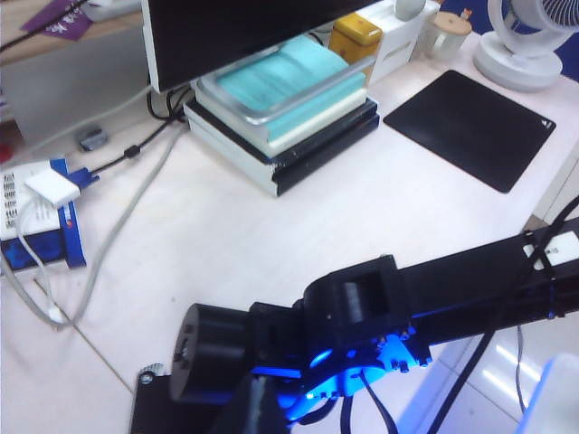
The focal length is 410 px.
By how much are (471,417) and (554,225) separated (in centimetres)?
135.0

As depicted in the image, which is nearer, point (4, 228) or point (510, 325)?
point (510, 325)

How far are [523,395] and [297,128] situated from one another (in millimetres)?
1299

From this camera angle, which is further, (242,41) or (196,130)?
(196,130)

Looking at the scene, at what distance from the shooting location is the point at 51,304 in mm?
486

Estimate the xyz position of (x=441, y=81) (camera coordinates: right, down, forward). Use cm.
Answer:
(33.0, -31.3, 94.7)

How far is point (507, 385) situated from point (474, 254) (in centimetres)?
144.5

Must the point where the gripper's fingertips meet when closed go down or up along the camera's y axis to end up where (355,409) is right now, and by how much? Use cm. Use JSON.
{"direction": "down", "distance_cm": 17.6}

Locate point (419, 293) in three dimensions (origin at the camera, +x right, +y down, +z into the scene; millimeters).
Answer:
(68, 42, 230)

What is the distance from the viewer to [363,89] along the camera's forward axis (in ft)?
2.45

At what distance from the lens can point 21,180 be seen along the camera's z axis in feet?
1.87

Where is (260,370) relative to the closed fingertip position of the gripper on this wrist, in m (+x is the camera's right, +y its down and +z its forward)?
(-0.013, 0.053, 0.150)

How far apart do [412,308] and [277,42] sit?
47.7cm

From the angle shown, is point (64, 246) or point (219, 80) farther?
point (219, 80)

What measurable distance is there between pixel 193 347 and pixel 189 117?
1.744 ft

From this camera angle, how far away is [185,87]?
2.358 feet

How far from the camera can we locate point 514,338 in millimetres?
1534

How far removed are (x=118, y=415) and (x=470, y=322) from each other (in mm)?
375

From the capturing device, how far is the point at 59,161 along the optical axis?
23.54 inches

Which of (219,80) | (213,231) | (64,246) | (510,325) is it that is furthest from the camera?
(219,80)

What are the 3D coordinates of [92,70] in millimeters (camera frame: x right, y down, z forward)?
(-295, -212, 595)

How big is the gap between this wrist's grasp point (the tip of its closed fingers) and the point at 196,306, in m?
0.18

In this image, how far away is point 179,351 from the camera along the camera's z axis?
26.9cm

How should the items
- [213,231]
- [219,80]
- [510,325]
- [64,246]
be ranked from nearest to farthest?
[510,325]
[64,246]
[213,231]
[219,80]

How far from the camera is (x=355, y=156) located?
0.74m

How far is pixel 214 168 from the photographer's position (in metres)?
0.67

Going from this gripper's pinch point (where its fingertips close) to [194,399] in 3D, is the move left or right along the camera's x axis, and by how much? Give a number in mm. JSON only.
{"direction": "left", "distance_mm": 53}
